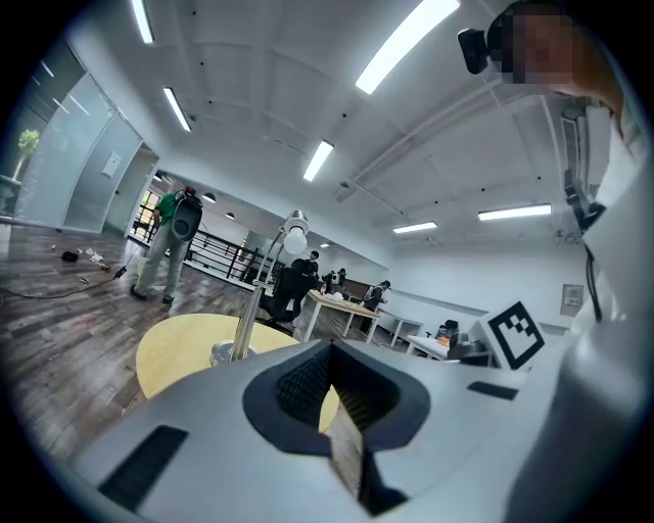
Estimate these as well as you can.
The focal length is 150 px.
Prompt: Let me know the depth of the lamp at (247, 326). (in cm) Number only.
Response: 35.9

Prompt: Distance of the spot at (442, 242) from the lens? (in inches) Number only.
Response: 156.9

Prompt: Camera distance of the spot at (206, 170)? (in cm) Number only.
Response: 321.4

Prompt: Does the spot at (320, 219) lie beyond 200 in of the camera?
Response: no

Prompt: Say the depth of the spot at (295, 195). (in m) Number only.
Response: 4.114

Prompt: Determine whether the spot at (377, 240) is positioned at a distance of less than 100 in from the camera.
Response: no

